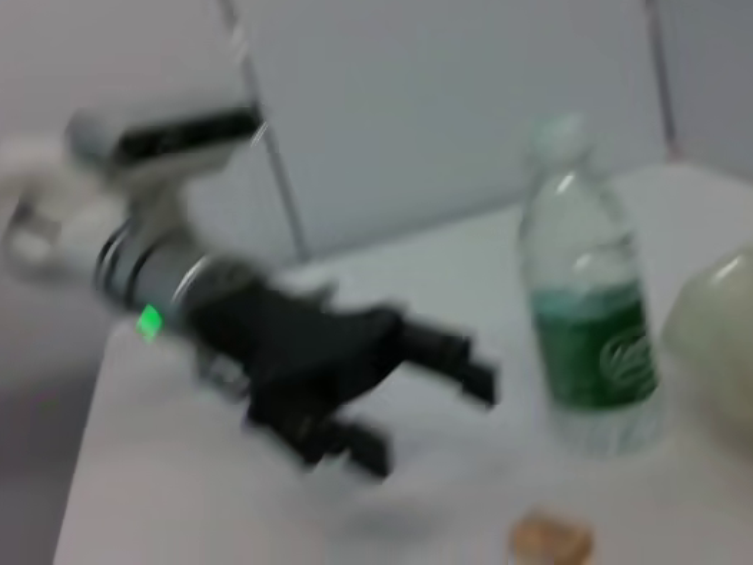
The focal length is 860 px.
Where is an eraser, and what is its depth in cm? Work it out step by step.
Location: (553, 538)
Edge pixels: (508, 537), (593, 537)
Span in pixels = 593 - 508 = 85 px
Real span ~ 3.7 cm
Distance from the camera = focal length * real span / span in pixels = 860 * 3.7 / 85 = 37.4 cm
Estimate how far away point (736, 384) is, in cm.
44.2
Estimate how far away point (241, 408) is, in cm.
58.9
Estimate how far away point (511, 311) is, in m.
0.647
